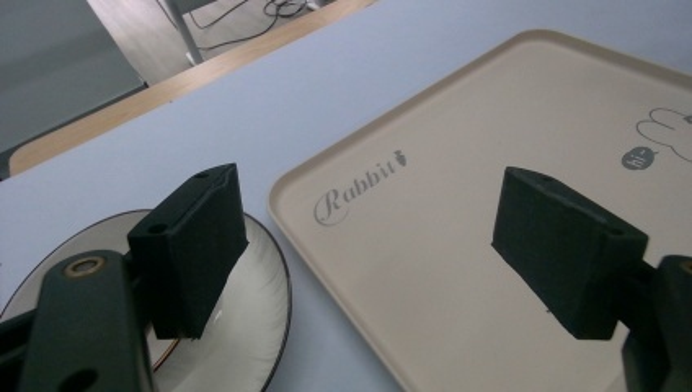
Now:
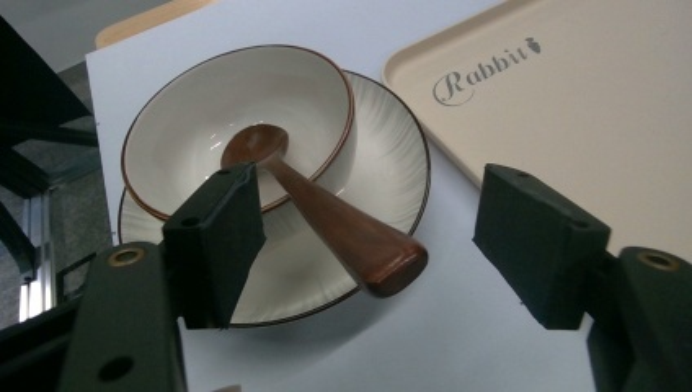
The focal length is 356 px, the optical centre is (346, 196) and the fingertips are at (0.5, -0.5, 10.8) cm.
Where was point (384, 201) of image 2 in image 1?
[260, 336]
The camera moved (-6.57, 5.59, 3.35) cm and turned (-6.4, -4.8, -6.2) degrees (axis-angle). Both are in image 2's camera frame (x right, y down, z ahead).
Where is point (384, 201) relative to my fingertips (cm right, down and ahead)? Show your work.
Same point in image 1: (260, 336)
Lens distortion: small
Without the rotation = (260, 336) rotated by (6.4, 4.8, 6.2) degrees = (282, 282)
Parallax in x = 282 − 384 = -102 px
Pixels from centre = 282 − 346 = -64 px
Depth = (focal length × move right − pixels from centre × move ahead) ÷ parallax = (356 × (-6.57) − (-64) × 3.35) ÷ (-102) = (-2338.92 − (-214.4)) ÷ (-102) = -2124.52 ÷ (-102) = 20.8 cm
Right of the camera = (x − centre x) × depth ÷ focal length = (384 − 346) × 20.8 ÷ 356 = 2.2 cm
Down from the camera = (y − centre y) × depth ÷ focal length = (201 − 196) × 20.8 ÷ 356 = 0.3 cm
From the fingertips = (right, down, depth) − fingertips = (2.2, 0.3, 20.8) − (0.5, -0.5, 10.8) = (1.7, 0.8, 10.0) cm
Between the fingers? no
